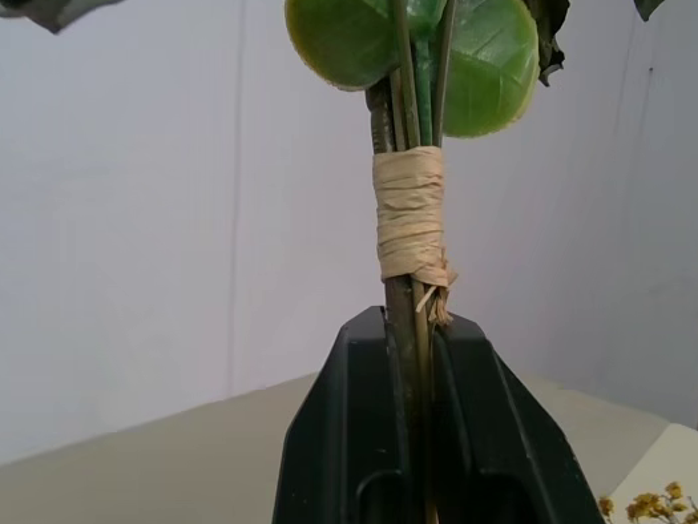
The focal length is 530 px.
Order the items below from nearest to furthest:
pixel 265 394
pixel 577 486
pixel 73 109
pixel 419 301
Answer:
1. pixel 577 486
2. pixel 419 301
3. pixel 73 109
4. pixel 265 394

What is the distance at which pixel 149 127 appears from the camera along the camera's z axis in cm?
50.8

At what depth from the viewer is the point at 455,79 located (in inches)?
3.82

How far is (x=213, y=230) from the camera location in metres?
0.578

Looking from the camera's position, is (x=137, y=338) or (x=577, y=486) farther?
(x=137, y=338)

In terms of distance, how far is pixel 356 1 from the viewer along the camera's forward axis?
0.296 feet

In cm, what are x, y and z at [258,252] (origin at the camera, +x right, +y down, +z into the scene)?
(-10.7, -1.1, 62.7)

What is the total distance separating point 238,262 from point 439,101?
536mm

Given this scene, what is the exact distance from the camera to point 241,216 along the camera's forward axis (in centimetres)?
60.0

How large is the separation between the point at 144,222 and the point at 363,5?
0.477 metres

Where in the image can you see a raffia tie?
[410, 217]

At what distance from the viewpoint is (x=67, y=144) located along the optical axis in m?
0.459

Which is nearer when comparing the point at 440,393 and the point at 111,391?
the point at 440,393

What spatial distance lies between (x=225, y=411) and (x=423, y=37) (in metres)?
0.571

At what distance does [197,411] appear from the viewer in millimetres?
594

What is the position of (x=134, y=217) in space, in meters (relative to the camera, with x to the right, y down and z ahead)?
(-0.208, -0.043, 0.512)

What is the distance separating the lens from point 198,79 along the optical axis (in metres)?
0.534

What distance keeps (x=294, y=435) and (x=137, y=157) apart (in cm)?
49.6
